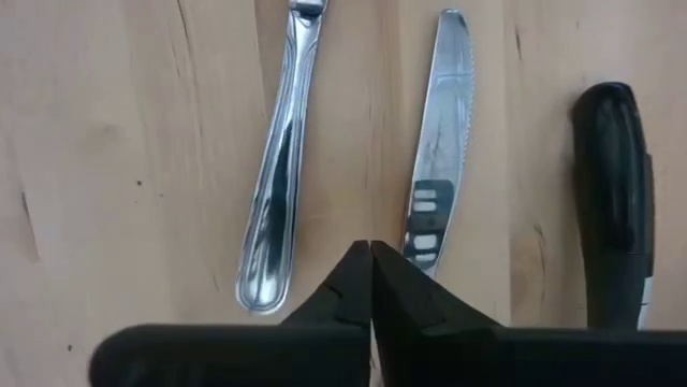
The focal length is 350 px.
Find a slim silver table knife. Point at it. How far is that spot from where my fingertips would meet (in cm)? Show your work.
Where the fingertips would meet: at (374, 254), depth ≈ 10.9 cm
Slim silver table knife: at (437, 172), depth ≈ 12.8 cm
Forward = object depth - fingertip depth = 12.8 - 10.9 = 1.9 cm
Right of the fingertips ≈ 2.5 cm
Down from the fingertips ≈ -2.7 cm
Straight-line distance = sqrt(forward^2 + right^2 + down^2) = sqrt(1.9^2 + 2.5^2 + (-2.7)^2) = 4.1 cm
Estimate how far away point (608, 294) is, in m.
0.12
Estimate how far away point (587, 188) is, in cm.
12.8
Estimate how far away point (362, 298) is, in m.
0.07
